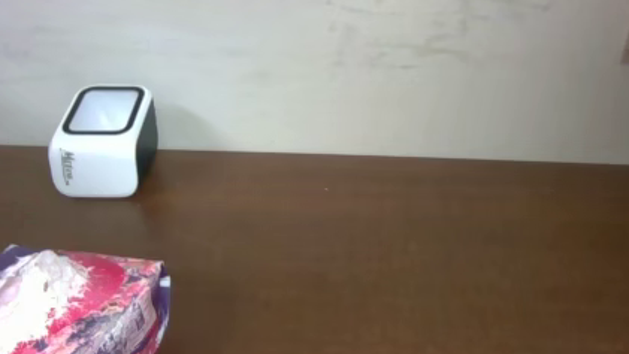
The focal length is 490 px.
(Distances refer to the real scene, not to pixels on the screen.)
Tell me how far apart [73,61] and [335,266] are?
424 mm

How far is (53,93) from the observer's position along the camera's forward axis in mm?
622

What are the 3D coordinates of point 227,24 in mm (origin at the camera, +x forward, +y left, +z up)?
(576, 100, 176)

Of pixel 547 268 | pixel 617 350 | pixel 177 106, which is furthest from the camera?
pixel 177 106

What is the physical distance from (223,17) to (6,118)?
32.4 cm

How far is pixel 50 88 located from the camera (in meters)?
0.620

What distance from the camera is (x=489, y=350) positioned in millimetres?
328

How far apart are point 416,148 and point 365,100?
9.2 centimetres

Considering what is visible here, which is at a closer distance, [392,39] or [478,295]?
[478,295]

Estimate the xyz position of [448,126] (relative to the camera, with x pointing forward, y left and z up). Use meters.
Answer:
(0.614, -0.169, 0.063)

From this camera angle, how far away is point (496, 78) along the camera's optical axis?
1.917ft

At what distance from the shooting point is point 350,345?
330 millimetres

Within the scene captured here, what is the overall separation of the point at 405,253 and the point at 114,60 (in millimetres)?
422

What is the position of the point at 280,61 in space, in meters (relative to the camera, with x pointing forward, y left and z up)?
(0.591, 0.041, 0.137)

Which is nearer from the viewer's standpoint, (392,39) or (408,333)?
(408,333)

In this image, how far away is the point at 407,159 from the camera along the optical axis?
0.629 metres

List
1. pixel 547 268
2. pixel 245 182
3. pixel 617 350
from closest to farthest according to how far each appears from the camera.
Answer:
pixel 617 350 < pixel 547 268 < pixel 245 182

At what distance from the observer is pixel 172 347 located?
32.7cm

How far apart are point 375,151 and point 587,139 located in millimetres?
268

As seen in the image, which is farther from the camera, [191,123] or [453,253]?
[191,123]

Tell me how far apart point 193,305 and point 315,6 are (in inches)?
14.26

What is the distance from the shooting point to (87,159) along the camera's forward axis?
0.499m

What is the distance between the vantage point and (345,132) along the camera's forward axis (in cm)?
62.5
